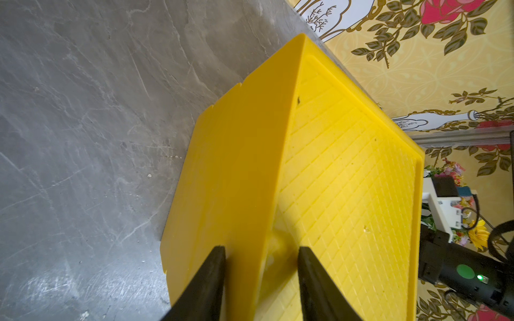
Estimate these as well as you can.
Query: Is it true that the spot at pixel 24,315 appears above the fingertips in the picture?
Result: no
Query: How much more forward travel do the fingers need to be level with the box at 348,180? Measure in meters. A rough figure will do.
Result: 0.04
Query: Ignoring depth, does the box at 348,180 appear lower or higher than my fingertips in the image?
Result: higher
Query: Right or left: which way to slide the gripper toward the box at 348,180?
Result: right
